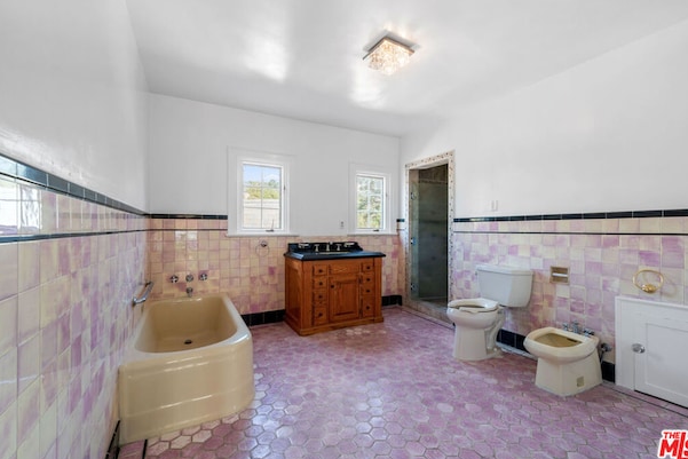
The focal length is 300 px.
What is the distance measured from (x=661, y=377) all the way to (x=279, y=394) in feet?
8.38

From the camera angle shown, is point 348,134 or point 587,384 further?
point 348,134

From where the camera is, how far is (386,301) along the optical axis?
4257mm

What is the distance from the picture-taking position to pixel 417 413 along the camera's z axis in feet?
6.14

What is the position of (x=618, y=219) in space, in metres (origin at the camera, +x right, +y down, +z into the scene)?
(2.03, -0.08, 2.20)

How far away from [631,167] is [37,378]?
10.6ft

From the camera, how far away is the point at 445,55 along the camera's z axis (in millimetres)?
2314

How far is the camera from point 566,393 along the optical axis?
81.4 inches

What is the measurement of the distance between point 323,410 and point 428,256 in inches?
118

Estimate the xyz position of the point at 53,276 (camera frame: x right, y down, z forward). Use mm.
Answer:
(-794, 128, 835)

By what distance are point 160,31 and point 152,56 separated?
15.9 inches

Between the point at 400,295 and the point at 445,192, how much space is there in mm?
1695

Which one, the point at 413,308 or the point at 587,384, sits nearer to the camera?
the point at 587,384

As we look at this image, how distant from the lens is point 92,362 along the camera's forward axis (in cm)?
119

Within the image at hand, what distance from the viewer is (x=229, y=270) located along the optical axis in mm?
3339

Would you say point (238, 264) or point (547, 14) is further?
point (238, 264)

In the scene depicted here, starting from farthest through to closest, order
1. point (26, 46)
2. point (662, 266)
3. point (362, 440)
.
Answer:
1. point (662, 266)
2. point (362, 440)
3. point (26, 46)

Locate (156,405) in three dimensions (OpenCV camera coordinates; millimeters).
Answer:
(-1053, 989, 1723)

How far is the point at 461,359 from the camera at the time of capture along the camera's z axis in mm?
2598

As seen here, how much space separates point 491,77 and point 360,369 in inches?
107

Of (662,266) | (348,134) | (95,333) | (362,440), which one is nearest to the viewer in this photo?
(95,333)

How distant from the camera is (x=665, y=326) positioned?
1.98 m

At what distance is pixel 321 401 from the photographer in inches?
78.9
